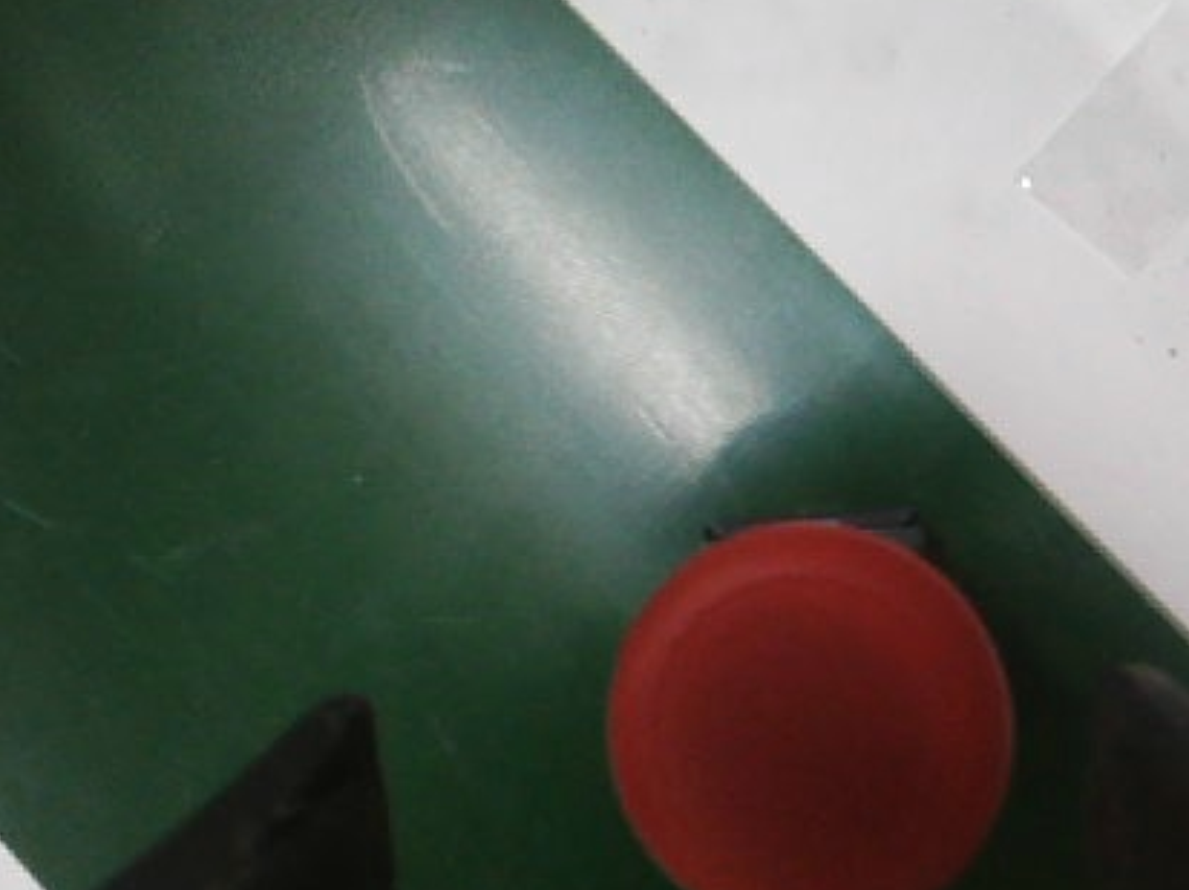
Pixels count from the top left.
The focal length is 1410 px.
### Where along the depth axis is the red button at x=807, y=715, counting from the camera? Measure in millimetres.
131mm or so.

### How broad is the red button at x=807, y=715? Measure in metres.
Best guess: 0.038m.

